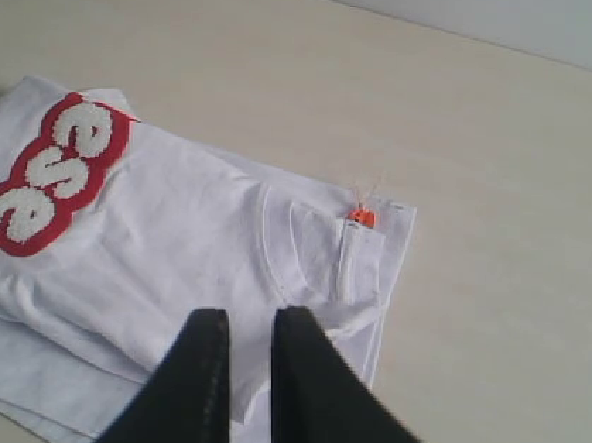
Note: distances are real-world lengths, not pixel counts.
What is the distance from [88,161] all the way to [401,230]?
218 mm

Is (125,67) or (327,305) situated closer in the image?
(327,305)

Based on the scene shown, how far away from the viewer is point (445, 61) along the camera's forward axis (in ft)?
2.014

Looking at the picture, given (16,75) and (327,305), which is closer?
(327,305)

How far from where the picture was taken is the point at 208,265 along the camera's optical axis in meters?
0.438

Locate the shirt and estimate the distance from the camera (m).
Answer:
(177, 236), 0.446 m

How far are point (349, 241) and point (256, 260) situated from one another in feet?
0.195

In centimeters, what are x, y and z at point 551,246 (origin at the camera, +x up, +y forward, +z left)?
(-1.6, 49.1, -17.2)

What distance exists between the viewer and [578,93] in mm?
597

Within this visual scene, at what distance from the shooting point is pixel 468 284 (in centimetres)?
46.7

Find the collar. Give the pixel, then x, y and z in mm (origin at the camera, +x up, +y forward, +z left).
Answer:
(314, 250), at (-18, 445, -11)

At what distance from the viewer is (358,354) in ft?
1.368

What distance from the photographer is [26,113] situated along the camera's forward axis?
0.493m

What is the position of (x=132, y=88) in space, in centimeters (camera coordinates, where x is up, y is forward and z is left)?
(11.1, 56.7, 13.7)

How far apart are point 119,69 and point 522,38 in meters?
0.351

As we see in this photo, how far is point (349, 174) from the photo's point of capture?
1.708 ft

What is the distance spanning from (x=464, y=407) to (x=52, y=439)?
0.749 feet

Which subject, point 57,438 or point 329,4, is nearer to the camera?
point 57,438

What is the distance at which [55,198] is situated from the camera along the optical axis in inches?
17.80
